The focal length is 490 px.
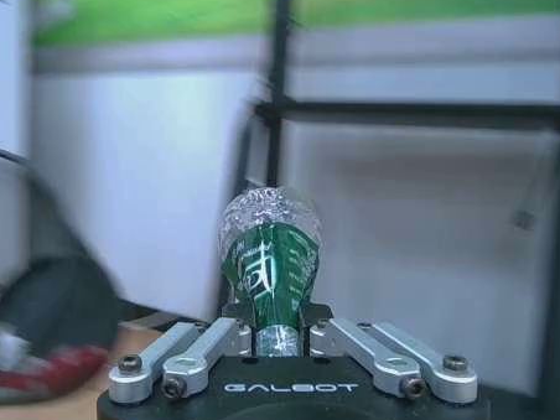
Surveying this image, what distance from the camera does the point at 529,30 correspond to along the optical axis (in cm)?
89.9

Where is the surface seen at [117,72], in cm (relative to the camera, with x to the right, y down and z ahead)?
(-44.9, -38.0, 130.3)

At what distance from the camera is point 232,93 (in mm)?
1165

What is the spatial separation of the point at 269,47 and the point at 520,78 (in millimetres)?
474

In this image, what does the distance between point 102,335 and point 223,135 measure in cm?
69.3

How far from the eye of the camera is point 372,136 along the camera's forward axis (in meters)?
1.032

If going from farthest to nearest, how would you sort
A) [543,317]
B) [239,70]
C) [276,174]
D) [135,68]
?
[135,68], [239,70], [276,174], [543,317]

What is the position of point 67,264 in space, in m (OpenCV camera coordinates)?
(-0.275, 0.070, 0.612)

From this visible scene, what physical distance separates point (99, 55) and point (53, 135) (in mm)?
296

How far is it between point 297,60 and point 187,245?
1.778ft

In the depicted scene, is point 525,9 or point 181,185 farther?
point 181,185

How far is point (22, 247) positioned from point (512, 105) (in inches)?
43.18

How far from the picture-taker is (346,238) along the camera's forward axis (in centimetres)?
107.5

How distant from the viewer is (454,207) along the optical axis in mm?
978

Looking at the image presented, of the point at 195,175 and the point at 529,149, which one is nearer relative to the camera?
the point at 529,149

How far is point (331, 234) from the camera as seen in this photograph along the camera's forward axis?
1.086 meters

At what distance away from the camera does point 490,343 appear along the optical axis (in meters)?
0.970

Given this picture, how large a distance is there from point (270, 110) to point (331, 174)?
0.292 m

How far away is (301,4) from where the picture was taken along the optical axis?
1068mm

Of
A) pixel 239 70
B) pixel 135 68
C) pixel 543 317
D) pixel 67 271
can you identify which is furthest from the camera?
pixel 135 68

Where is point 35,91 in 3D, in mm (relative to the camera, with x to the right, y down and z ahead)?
(-756, -368, 1443)

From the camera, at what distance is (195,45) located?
119.3cm

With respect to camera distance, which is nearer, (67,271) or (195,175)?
(67,271)
